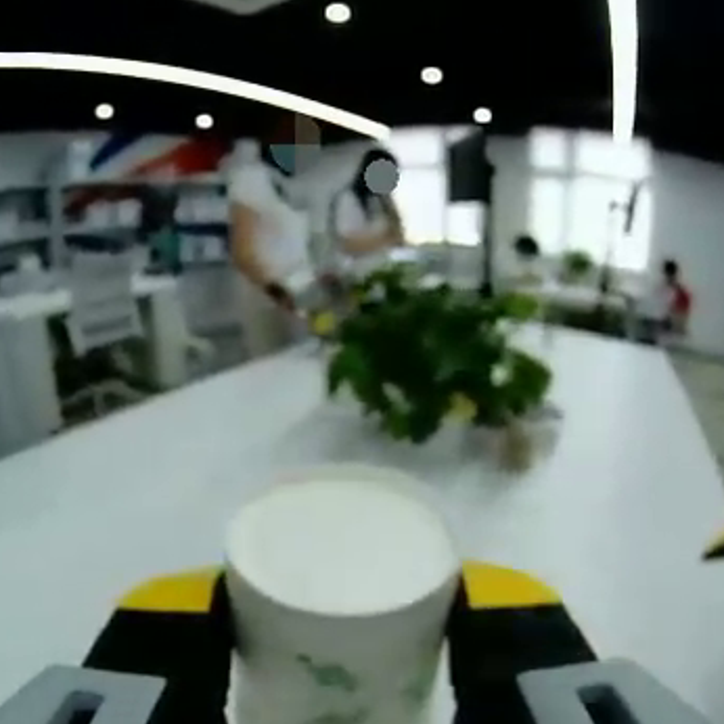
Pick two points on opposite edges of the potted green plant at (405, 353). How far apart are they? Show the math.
Physical size: about 28.6 cm
Endpoints: (327, 368), (513, 334)
Size in the image = sqrt((513 - 327)^2 + (368 - 334)^2) = 189 px
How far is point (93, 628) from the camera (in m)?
0.379
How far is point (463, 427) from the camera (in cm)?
72.7
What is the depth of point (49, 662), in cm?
32.2
